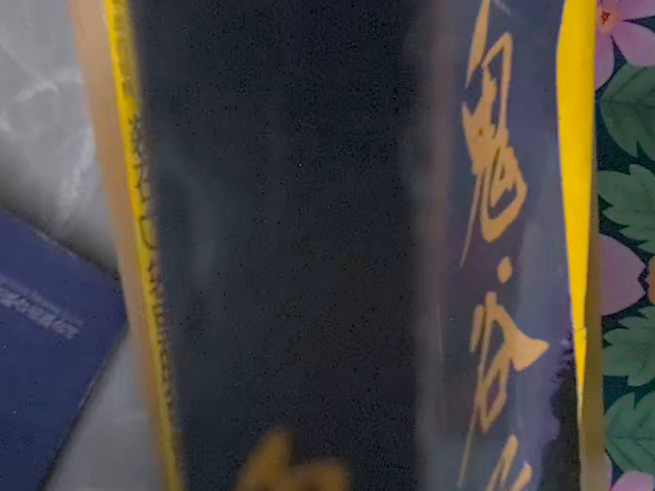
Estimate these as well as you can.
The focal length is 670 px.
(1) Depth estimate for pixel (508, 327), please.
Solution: ~150 millimeters
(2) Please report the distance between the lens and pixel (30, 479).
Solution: ~132 millimeters
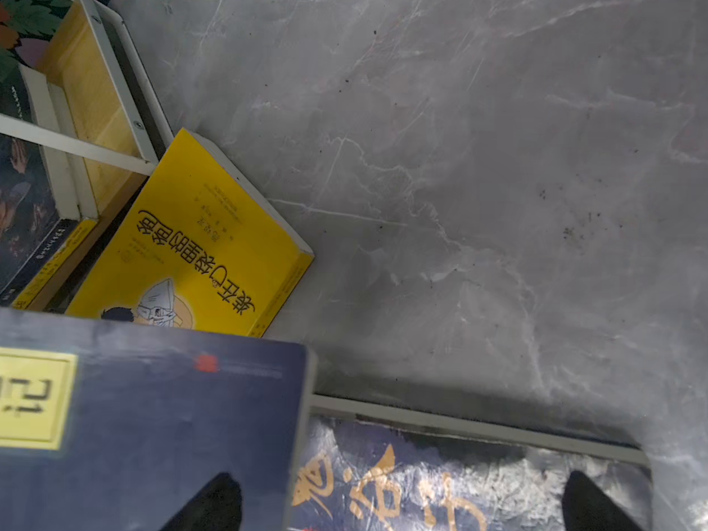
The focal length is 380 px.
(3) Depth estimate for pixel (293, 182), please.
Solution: ~279 millimeters
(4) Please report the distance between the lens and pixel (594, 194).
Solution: ~175 millimeters
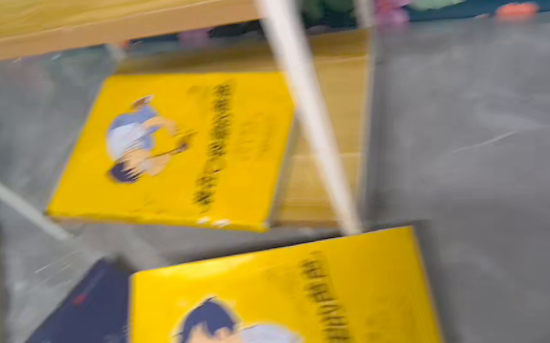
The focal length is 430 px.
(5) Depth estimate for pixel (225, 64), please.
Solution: ~425 millimeters
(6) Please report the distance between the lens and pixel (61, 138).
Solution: ~526 millimeters
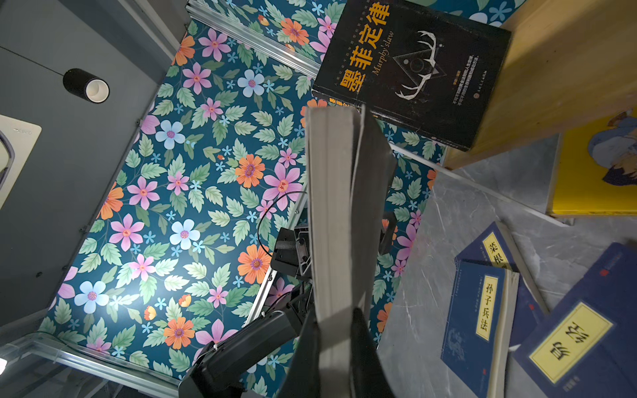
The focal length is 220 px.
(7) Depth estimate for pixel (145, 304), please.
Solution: ~677 millimeters
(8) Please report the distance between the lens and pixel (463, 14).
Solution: ~419 millimeters
